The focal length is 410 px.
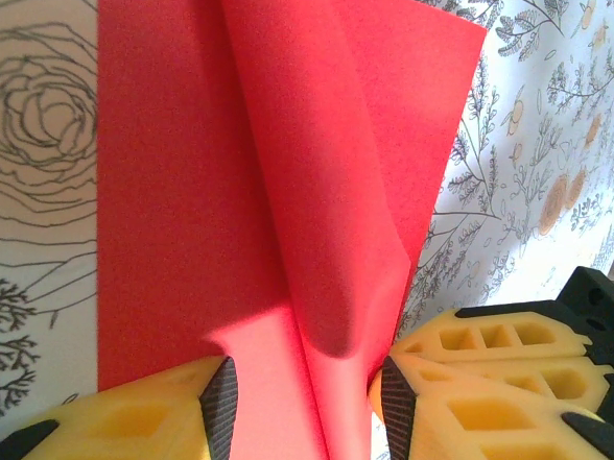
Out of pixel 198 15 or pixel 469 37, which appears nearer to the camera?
pixel 198 15

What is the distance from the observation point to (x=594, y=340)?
127mm

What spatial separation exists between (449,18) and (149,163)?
89 millimetres

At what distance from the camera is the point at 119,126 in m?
0.061

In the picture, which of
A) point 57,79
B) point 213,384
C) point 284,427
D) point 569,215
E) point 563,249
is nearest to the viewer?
point 57,79

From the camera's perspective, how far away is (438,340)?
13.5 centimetres

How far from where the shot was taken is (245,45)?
66 mm

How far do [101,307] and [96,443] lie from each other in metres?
0.021

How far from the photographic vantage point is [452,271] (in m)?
0.168

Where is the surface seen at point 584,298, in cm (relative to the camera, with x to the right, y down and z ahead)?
(10.4, 2.6, 15.3)

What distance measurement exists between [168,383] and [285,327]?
34 millimetres

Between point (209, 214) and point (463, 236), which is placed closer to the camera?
point (209, 214)

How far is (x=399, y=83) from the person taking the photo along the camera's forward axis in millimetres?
101

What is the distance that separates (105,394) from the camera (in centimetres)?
7.2

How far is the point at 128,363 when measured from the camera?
0.248 feet

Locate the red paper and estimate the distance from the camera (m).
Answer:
[171,183], 0.070 m

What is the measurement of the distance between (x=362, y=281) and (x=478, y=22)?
3.41 inches

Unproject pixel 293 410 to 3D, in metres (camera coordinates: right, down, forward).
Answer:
(-0.004, 0.053, 0.119)
